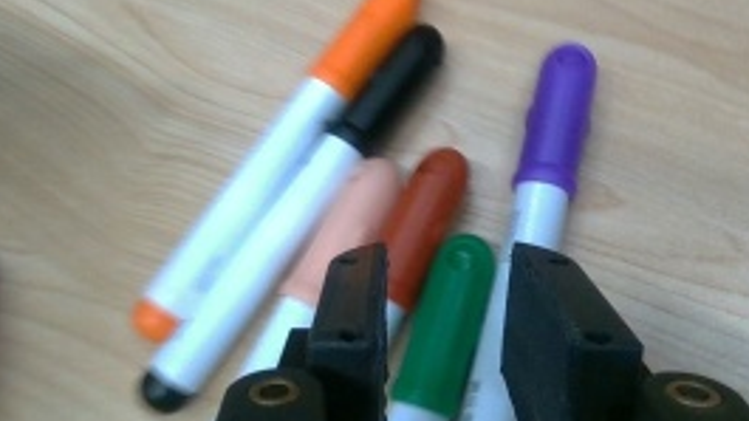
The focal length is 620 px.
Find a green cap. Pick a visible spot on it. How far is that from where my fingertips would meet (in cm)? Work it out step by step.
Where the fingertips would meet: at (434, 306), depth ≈ 11.2 cm
Green cap: at (447, 320), depth ≈ 15.3 cm
Ahead = object depth − fingertip depth = 15.3 − 11.2 = 4.1 cm
Right of the fingertips ≈ 0.7 cm
Down from the fingertips ≈ 0.6 cm
Total distance = √(ahead² + right² + down²) = √(4.1² + 0.7² + 0.6²) = 4.2 cm
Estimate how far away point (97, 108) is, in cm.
21.4
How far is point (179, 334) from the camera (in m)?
0.17
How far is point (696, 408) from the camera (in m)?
0.07
